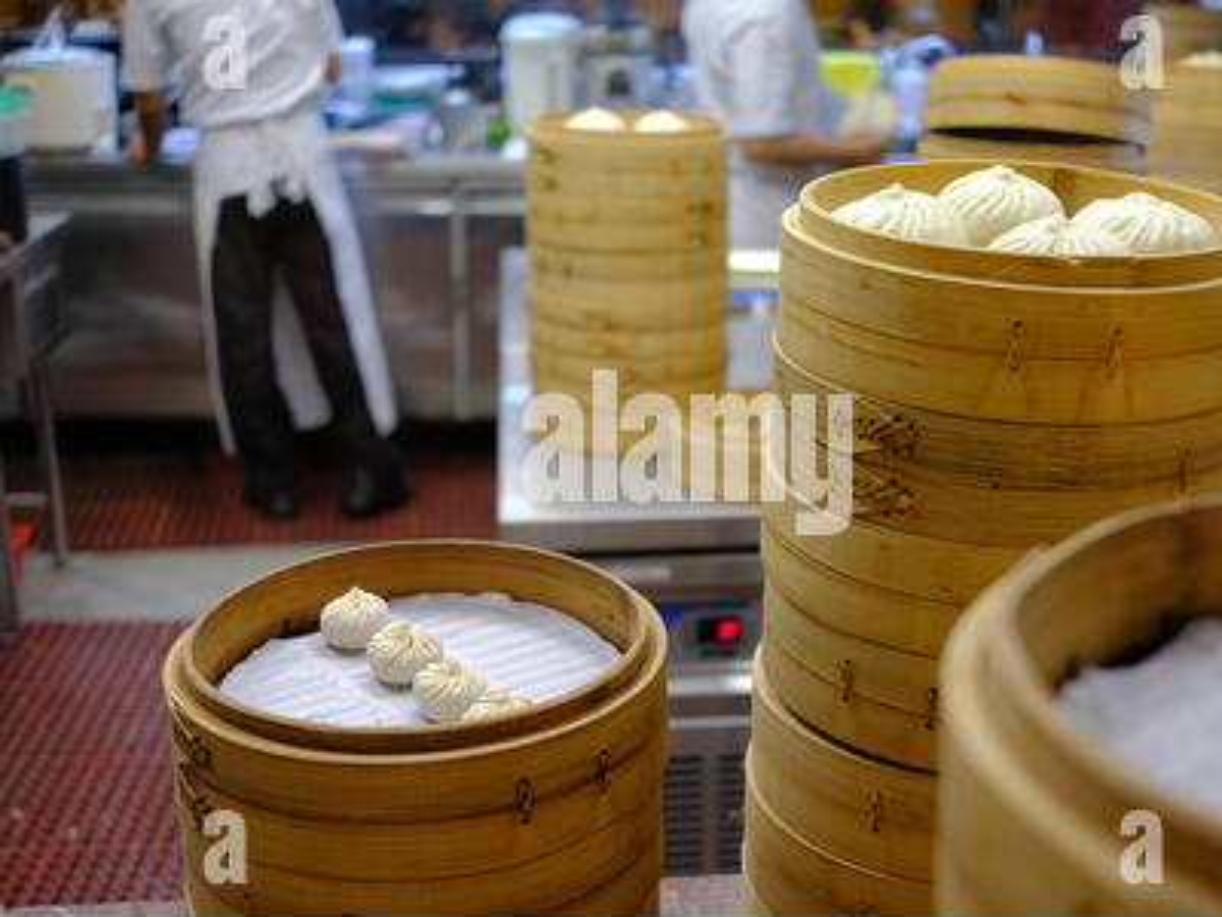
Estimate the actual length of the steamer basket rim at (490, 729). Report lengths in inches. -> Approximately 10.4 in
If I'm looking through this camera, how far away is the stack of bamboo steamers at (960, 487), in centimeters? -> Approximately 127.8 cm
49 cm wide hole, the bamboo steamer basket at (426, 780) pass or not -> Yes
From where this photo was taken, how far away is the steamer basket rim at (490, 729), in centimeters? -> Approximately 123.4 cm
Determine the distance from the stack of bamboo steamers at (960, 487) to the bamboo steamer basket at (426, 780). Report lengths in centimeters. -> Approximately 31.8 cm
